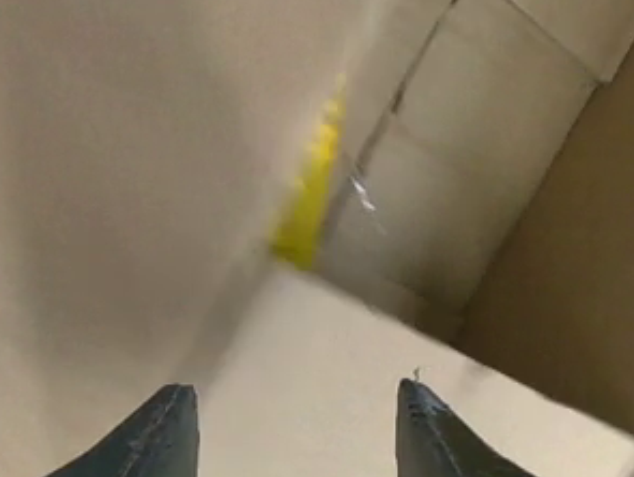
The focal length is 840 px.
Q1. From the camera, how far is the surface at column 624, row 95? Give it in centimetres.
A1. 31.7

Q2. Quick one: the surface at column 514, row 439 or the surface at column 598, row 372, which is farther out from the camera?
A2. surface at column 598, row 372

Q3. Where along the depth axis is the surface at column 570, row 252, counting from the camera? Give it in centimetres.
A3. 30.6

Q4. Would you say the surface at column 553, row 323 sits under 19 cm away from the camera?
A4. No

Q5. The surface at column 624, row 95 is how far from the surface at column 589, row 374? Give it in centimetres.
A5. 10.7

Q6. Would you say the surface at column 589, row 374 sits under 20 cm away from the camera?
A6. No

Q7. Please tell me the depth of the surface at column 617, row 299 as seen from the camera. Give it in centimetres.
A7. 28.3

